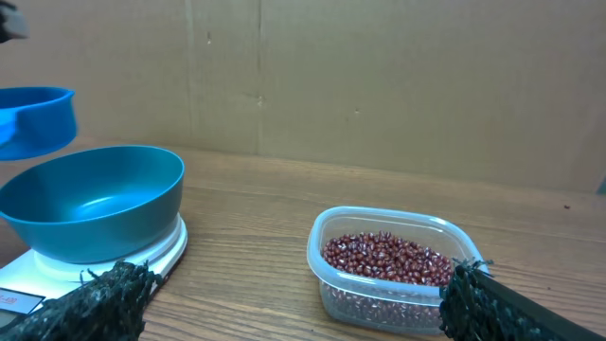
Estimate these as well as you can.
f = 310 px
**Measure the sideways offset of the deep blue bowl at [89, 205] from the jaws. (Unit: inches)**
10.3 left

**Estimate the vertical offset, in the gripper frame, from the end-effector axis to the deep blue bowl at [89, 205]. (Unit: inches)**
4.9 down

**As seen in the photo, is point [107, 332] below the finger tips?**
yes

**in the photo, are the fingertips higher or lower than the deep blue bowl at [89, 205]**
lower

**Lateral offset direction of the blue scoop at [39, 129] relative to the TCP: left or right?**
left

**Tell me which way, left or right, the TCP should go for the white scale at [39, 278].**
left

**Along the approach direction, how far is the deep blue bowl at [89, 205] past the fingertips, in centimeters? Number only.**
24.9

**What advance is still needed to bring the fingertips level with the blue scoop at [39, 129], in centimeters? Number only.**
18.0

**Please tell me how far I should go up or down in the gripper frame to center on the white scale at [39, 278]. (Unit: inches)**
5.8 down

